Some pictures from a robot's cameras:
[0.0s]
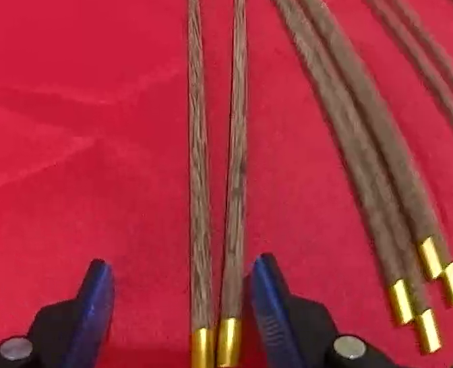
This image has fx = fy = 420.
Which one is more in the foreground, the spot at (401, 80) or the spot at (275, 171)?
Going with the spot at (275, 171).

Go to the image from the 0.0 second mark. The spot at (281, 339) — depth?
That's 8.9 cm.

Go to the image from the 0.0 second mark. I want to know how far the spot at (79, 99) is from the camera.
Maybe 16.9 cm.

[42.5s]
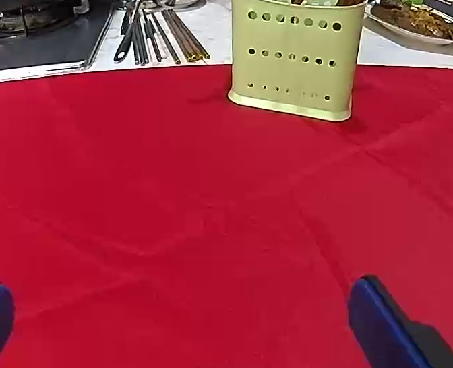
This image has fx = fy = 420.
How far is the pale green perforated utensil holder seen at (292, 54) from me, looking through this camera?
About 41.3 cm.

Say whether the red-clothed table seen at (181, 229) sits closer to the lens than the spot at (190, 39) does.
yes

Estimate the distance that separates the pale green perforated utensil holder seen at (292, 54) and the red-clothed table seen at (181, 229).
roughly 21.9 cm

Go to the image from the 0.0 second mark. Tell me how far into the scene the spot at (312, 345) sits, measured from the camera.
Approximately 8.2 cm.

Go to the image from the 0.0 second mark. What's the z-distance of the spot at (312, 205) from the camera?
I'd say 15.9 cm.

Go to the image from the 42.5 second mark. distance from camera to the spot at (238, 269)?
The camera is 29.4 cm from the spot at (238, 269).

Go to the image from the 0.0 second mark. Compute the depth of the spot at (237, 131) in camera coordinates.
The camera is 16.8 cm from the spot at (237, 131).

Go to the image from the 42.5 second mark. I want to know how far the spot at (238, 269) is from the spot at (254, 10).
About 25.5 cm apart.

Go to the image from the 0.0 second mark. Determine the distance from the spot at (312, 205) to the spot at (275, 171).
Approximately 2.0 cm.

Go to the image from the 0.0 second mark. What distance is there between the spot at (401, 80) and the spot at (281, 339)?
They're about 17.0 cm apart.

